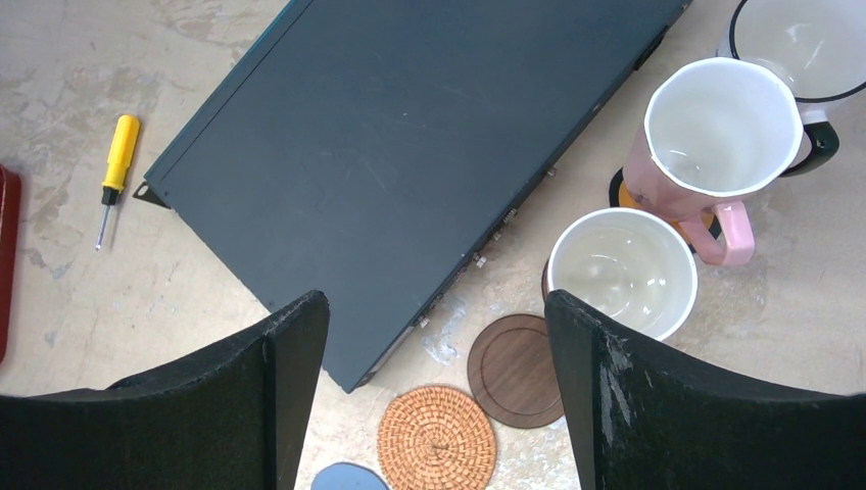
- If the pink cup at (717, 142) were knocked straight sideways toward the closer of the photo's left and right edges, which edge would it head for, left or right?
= right
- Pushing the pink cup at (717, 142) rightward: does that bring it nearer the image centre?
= no
